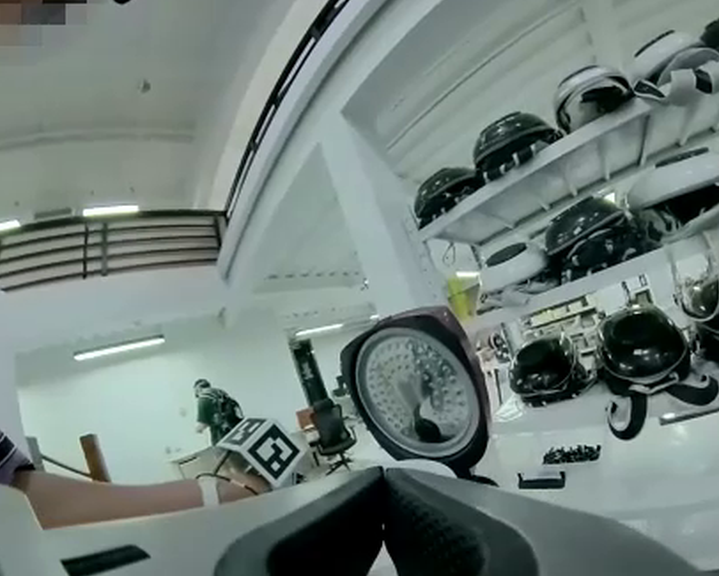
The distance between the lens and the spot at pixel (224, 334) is 4.21 metres.
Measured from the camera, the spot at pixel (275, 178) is 1.93 metres away.
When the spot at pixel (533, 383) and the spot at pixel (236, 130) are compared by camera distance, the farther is the spot at pixel (236, 130).
